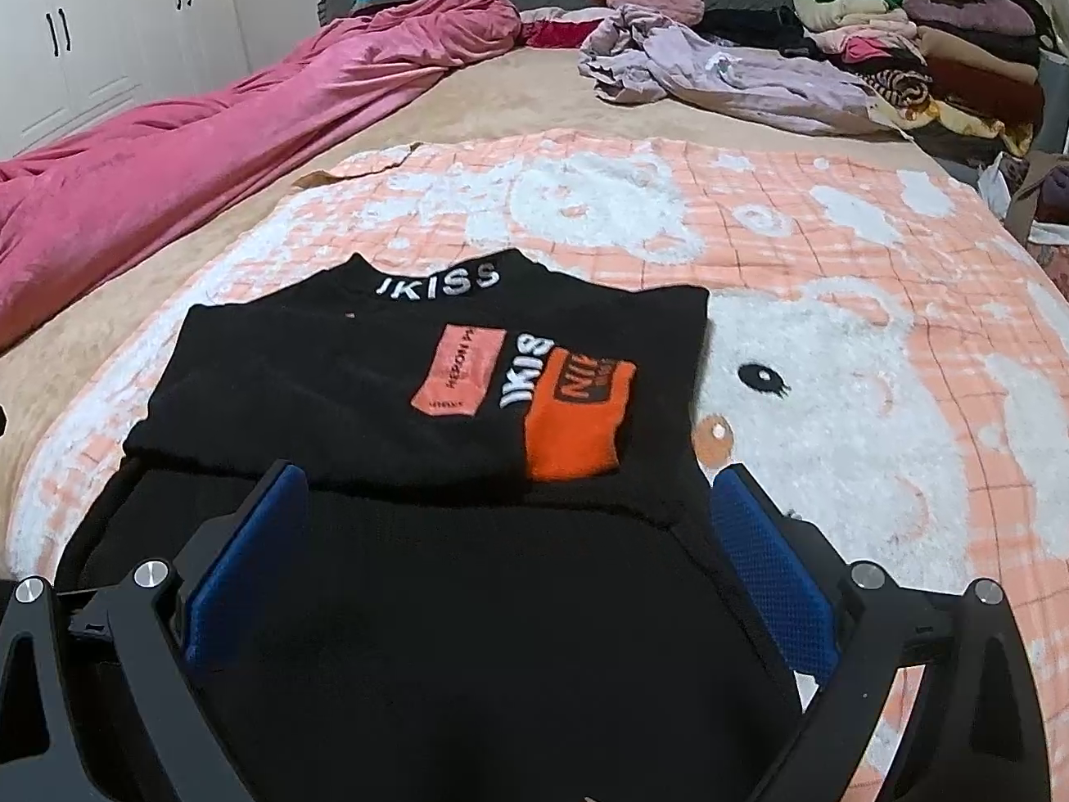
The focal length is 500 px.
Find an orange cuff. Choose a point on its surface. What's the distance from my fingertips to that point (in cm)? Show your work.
Where the fingertips would meet: at (513, 468), depth ≈ 12.9 cm
Orange cuff: at (579, 398), depth ≈ 26.2 cm
Forward = object depth - fingertip depth = 26.2 - 12.9 = 13.3 cm
Right of the fingertips ≈ 3.6 cm
Down from the fingertips ≈ 0.0 cm
Distance = √(forward² + right² + down²) = √(13.3² + 3.6² + 0.0²) = 13.8 cm
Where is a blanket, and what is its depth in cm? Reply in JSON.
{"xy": [161, 184], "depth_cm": 59.7}
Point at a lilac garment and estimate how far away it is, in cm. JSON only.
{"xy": [638, 55], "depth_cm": 87.9}
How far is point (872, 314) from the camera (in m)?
0.308
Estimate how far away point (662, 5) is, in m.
1.344
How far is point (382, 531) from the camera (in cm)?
22.4
